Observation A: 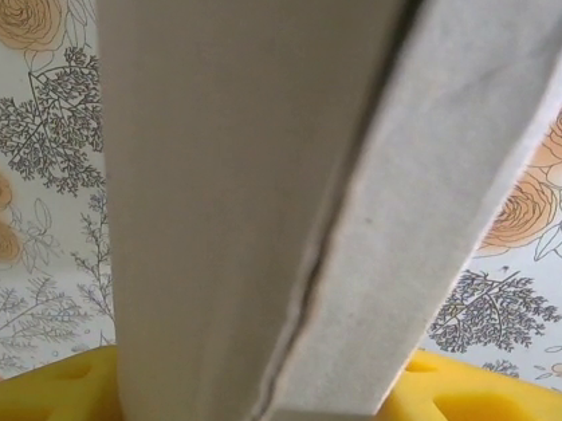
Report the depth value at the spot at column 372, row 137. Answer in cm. 4.7
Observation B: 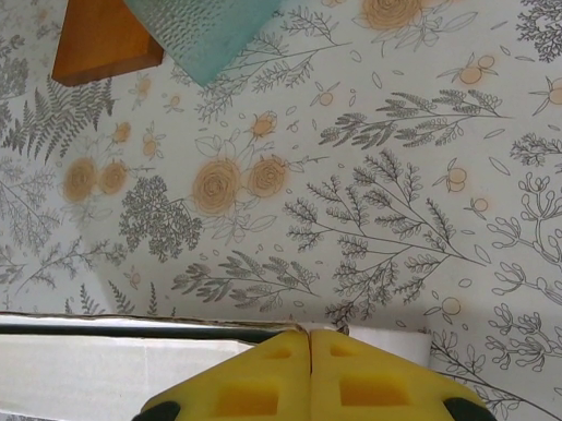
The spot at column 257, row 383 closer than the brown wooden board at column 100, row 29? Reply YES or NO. YES
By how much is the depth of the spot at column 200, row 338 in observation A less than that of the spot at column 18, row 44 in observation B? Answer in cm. 41.9
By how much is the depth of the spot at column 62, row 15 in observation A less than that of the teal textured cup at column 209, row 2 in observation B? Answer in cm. 8.6
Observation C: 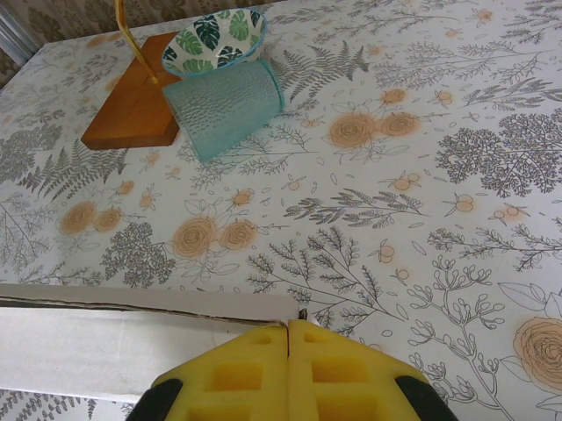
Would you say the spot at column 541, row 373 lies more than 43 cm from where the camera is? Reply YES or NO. NO
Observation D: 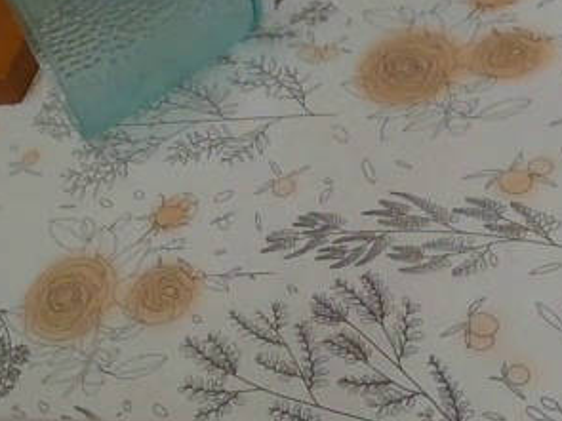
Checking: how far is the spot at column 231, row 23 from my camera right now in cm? 33.3
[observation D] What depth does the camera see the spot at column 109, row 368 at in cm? 27.5
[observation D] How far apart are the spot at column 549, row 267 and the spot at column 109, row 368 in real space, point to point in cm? 16.2
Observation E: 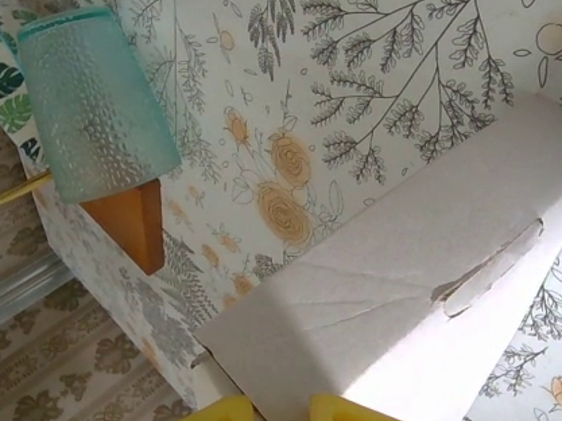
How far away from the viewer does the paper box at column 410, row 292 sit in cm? 11.5
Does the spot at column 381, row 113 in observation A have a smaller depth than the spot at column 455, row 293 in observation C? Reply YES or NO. YES
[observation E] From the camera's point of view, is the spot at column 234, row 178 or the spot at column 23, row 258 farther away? spot at column 23, row 258
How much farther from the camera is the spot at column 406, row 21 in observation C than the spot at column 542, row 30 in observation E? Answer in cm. 24.3
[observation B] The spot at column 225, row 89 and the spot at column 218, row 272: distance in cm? 13.6
